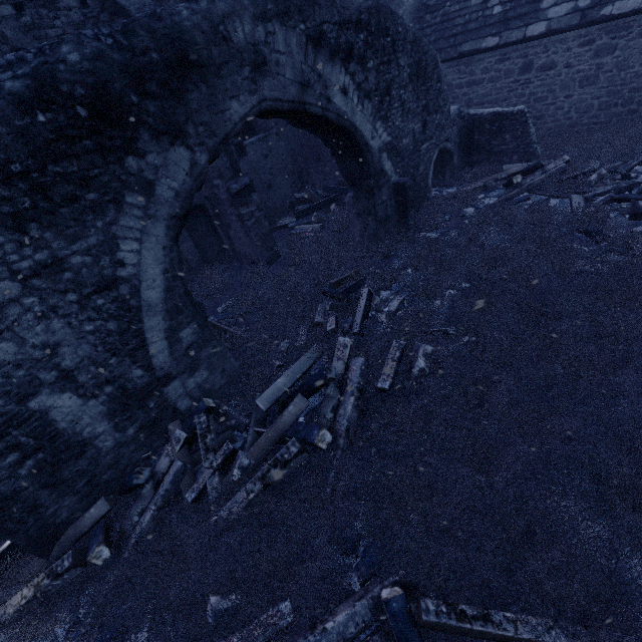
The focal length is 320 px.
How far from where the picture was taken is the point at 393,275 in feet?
21.2

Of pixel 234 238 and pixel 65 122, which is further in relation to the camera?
pixel 234 238

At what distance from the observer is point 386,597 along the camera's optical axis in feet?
8.81

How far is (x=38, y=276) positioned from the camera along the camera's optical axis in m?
3.22

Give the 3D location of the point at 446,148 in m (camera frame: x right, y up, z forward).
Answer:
(3.39, 4.63, 8.64)

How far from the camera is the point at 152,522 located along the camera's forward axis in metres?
3.94

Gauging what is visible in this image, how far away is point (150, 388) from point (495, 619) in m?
4.36

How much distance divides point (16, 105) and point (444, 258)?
20.7ft

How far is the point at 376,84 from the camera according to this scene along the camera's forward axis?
5.93 metres

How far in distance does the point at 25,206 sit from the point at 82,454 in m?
2.86

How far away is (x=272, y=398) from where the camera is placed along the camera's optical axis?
185 inches

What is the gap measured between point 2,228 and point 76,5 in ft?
19.4

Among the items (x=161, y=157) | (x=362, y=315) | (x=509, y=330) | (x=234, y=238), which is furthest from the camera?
(x=234, y=238)

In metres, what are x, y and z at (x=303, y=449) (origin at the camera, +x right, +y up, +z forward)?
(-0.21, -1.54, 3.84)

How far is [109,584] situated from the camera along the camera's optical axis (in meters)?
3.61

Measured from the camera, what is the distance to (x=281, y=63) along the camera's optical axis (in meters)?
4.44

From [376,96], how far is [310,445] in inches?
245

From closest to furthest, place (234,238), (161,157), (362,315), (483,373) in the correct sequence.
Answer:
(161,157), (483,373), (362,315), (234,238)

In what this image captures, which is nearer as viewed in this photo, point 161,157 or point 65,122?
point 65,122

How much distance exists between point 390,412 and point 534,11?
38.6ft

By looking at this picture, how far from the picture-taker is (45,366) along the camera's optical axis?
3.44 m

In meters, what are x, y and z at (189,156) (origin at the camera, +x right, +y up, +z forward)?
(-1.62, 2.01, 3.93)

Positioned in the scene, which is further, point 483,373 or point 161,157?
point 483,373
